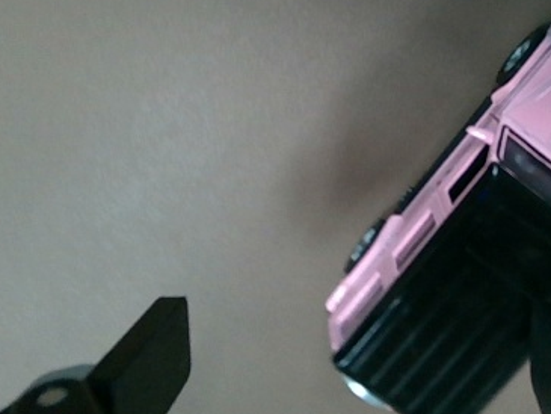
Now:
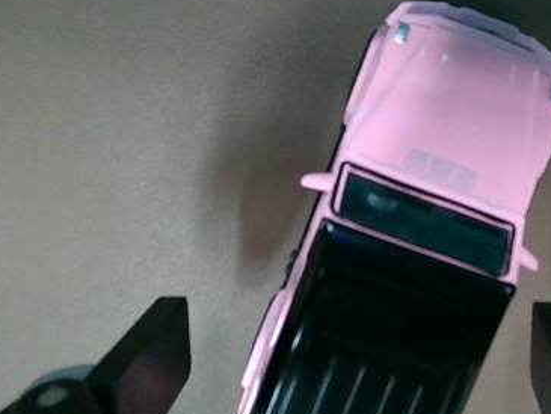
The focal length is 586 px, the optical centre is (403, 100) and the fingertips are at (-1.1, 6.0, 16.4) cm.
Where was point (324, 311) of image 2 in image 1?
[473, 232]
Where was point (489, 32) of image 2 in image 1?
out of view
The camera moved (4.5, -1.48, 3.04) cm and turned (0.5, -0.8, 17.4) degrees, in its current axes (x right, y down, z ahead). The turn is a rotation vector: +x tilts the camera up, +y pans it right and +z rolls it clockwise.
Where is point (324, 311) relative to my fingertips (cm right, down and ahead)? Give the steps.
In image 1: (473, 232)
Lens distortion: small
Without the rotation = (473, 232) rotated by (-0.5, 0.8, -17.4) degrees = (519, 209)
Parallax in x = 519 - 324 = 195 px
Pixels from centre = 519 - 403 = 116 px
Depth = (focal length * move right - pixels from centre * move ahead) / parallax = (586 * 4.5 - 116 * 3.04) / 195 = (2637 - 352.64) / 195 = 2284.36 / 195 = 11.7 cm
Right of the camera = (x - centre x) * depth / focal length = (324 - 403) * 11.7 / 586 = -1.6 cm
Down from the camera = (y - centre y) * depth / focal length = (311 - 100) * 11.7 / 586 = 4.2 cm
From the fingertips = (right, down, depth) - fingertips = (-1.6, 4.2, 11.7) - (-1.1, 6.0, 16.4) = (-0.5, -1.8, -4.7) cm
Is that point where the fingertips would close? no
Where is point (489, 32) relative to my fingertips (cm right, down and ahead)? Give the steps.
In image 1: out of view, so can't triangulate
Estimated depth ~ 14.4 cm
Right of the camera = (x - centre x) * depth / focal length = (489 - 403) * 14.4 / 586 = 2.1 cm
Down from the camera = (y - centre y) * depth / focal length = (32 - 100) * 14.4 / 586 = -1.7 cm
From the fingertips = (right, down, depth) - fingertips = (2.1, -1.7, 14.4) - (-1.1, 6.0, 16.4) = (3.2, -7.7, -2.0) cm
Is that point where the fingertips would close? no
